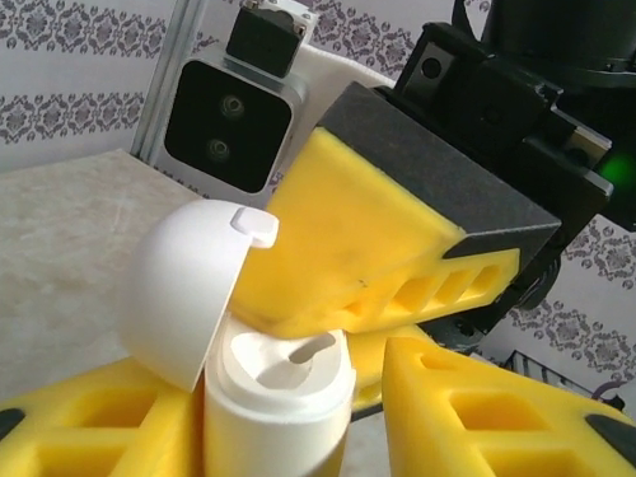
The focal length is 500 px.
Input: the depth at the lid located at x=176, y=288?
Output: 68 mm
Input: Need the lid located at x=176, y=288's length.
Output: 27 mm
